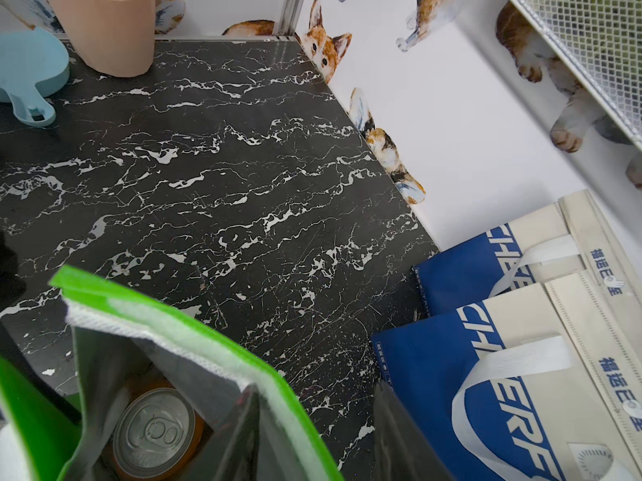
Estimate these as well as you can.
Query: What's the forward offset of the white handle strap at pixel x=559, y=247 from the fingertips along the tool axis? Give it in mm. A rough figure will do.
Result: Around 239 millimeters forward.
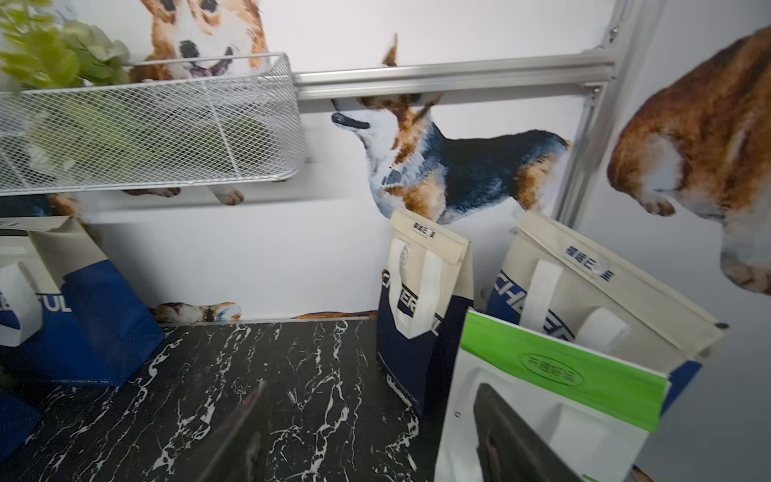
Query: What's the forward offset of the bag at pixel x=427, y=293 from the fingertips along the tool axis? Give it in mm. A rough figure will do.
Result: Around 207 millimeters forward.
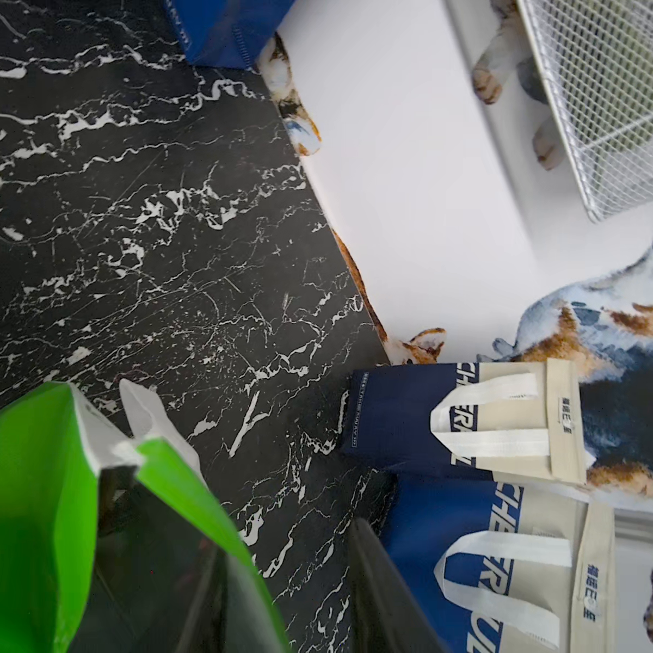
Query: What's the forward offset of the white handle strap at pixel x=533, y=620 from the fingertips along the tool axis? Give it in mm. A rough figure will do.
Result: Around 149 millimeters forward.
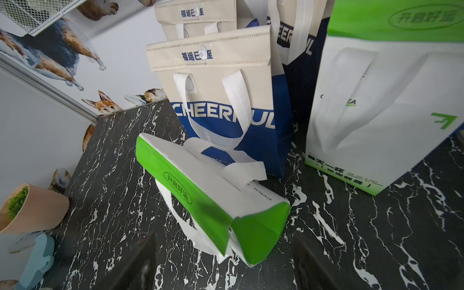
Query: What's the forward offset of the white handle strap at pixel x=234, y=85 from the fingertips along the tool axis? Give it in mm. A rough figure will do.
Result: Around 142 millimeters forward.
